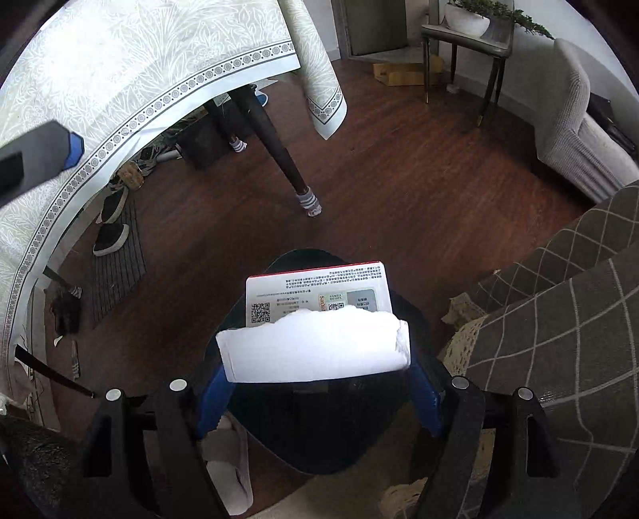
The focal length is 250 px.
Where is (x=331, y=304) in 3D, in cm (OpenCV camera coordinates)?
(0.6, 1.7, 11.6)

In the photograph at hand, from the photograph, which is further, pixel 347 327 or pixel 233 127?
pixel 233 127

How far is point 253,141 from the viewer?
3.150ft

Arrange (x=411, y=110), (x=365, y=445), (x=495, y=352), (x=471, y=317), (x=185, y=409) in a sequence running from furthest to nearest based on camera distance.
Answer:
(x=411, y=110), (x=471, y=317), (x=365, y=445), (x=495, y=352), (x=185, y=409)

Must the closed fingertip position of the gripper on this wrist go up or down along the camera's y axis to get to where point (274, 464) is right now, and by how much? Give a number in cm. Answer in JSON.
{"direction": "down", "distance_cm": 39.9}

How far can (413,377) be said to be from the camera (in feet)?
0.273

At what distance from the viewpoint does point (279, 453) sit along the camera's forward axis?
202mm

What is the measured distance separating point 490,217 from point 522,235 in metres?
0.123

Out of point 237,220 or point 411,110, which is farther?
point 411,110

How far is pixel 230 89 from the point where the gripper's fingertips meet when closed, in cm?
34.4

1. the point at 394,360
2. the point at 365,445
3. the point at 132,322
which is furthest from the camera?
the point at 132,322

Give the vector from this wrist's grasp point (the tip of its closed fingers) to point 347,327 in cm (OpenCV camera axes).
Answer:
(0.9, -1.5, -4.3)

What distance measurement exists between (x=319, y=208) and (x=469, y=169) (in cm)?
55.9

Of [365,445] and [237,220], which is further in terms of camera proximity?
[237,220]

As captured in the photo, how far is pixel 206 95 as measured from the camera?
9.99 inches

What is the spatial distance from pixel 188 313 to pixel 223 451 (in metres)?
0.390

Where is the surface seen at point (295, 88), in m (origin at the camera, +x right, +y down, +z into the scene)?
(-0.143, -1.115, 1.214)

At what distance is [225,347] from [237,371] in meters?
0.011

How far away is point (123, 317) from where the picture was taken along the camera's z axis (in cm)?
65.8

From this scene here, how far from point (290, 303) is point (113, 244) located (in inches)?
43.66

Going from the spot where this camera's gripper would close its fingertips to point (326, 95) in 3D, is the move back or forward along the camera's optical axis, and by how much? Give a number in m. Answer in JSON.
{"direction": "forward", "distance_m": 0.201}

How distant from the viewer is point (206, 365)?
85 millimetres

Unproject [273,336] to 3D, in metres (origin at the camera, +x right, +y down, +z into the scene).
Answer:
(-0.017, 0.025, 0.087)

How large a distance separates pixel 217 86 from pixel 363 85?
1.257 meters

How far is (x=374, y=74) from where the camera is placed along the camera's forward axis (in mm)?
1203

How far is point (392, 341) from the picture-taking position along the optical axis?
87 millimetres

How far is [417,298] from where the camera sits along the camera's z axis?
54.1cm
